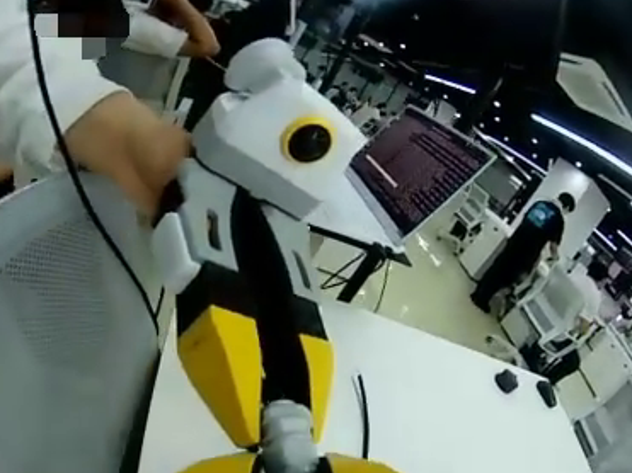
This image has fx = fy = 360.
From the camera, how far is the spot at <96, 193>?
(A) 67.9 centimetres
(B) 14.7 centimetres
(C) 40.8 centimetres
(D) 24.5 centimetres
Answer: D
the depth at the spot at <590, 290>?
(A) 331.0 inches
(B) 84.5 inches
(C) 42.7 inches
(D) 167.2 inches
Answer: B
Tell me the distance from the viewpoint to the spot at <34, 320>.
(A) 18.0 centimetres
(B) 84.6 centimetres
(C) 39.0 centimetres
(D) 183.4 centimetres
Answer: A
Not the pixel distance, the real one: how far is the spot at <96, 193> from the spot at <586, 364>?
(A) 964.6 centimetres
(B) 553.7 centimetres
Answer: B
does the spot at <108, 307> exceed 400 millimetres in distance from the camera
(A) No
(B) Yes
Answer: A
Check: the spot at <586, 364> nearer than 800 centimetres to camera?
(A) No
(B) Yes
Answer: B
